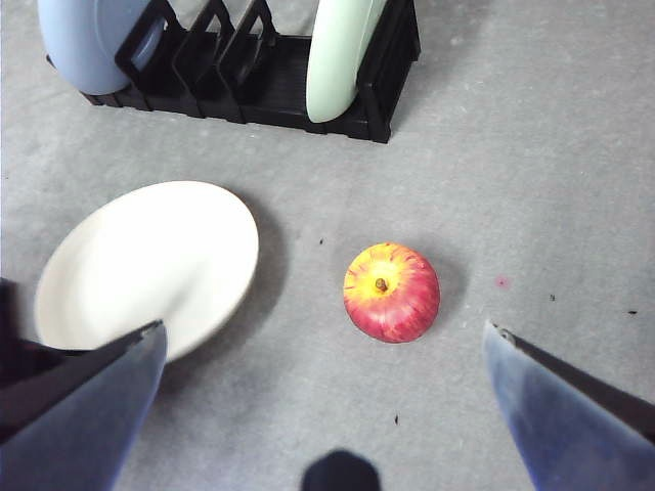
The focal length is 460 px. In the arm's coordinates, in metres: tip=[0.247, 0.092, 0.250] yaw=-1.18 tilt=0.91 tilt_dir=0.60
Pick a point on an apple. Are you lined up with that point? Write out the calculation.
Apple: pixel (391, 292)
Where the gripper would land if lowered straight down: (413, 436)
Offset right in the picture: about -0.003 m
Offset up in the picture: about 0.087 m
Picture right, in the arm's axes = (cos(yaw), sin(yaw)) = (cos(-1.18), sin(-1.18)) = (0.381, -0.925)
Picture up, in the arm's axes = (-sin(yaw), cos(yaw)) = (0.925, 0.381)
Move = offset right * picture right + offset up * picture up = -0.003 * (0.381, -0.925) + 0.087 * (0.925, 0.381) = (0.079, 0.036) m
New position = tip + move = (0.247, 0.092) + (0.079, 0.036) = (0.326, 0.128) m
Length of the move = sqrt(0.079^2 + 0.036^2) = 0.087 m
Lined up (within 0.02 m)? 0.087 >= 0.02, so no
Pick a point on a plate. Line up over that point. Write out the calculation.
Plate: pixel (155, 261)
Where the gripper would land if lowered straight down: (413, 436)
Offset right in the picture: about -0.244 m
Offset up in the picture: about 0.166 m
Picture right, in the arm's axes = (cos(yaw), sin(yaw)) = (cos(-1.18), sin(-1.18)) = (0.381, -0.925)
Picture up, in the arm's axes = (-sin(yaw), cos(yaw)) = (0.925, 0.381)
Move = offset right * picture right + offset up * picture up = -0.244 * (0.381, -0.925) + 0.166 * (0.925, 0.381) = (0.061, 0.289) m
New position = tip + move = (0.247, 0.092) + (0.061, 0.289) = (0.308, 0.381) m
Length of the move = sqrt(0.061^2 + 0.289^2) = 0.295 m
Lined up to begin with (within 0.02 m)? 0.295 >= 0.02, so no
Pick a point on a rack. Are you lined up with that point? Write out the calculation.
Rack: pixel (267, 92)
Where the gripper would land if lowered straight down: (413, 436)
Offset right in the picture: about -0.132 m
Offset up in the picture: about 0.354 m
Picture right, in the arm's axes = (cos(yaw), sin(yaw)) = (cos(-1.18), sin(-1.18)) = (0.381, -0.925)
Picture up, in the arm's axes = (-sin(yaw), cos(yaw)) = (0.925, 0.381)
Move = offset right * picture right + offset up * picture up = -0.132 * (0.381, -0.925) + 0.354 * (0.925, 0.381) = (0.277, 0.257) m
New position = tip + move = (0.247, 0.092) + (0.277, 0.257) = (0.524, 0.349) m
Length of the move = sqrt(0.277^2 + 0.257^2) = 0.378 m
Lined up (within 0.02 m)? 0.378 >= 0.02, so no
